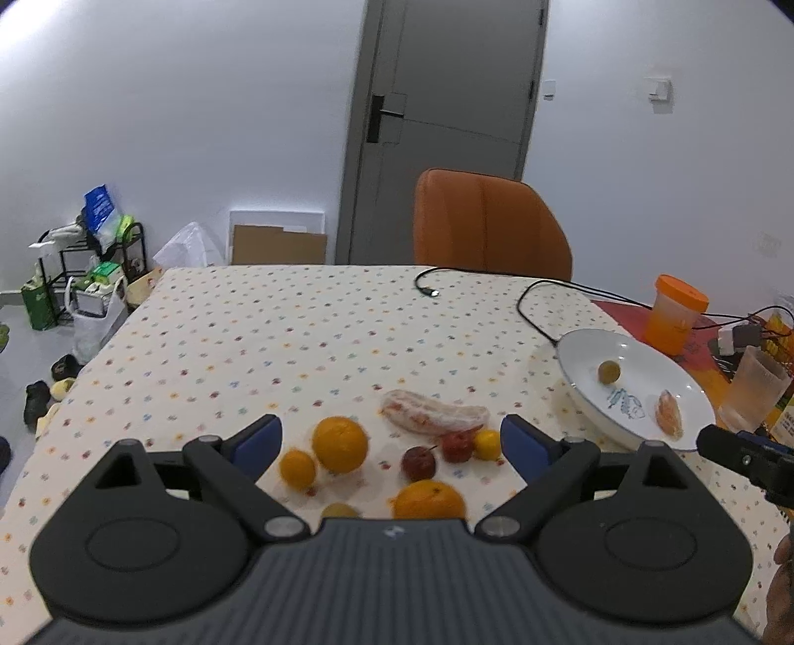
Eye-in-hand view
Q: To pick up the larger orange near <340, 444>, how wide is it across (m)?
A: ~0.037 meters
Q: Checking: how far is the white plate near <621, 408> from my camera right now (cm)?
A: ~33.3 centimeters
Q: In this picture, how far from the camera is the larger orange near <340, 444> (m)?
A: ~0.229 meters
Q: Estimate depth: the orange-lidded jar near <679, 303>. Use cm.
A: ~44.2 centimeters
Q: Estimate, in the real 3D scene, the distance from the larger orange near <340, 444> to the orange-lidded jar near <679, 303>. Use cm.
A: ~53.2 centimeters
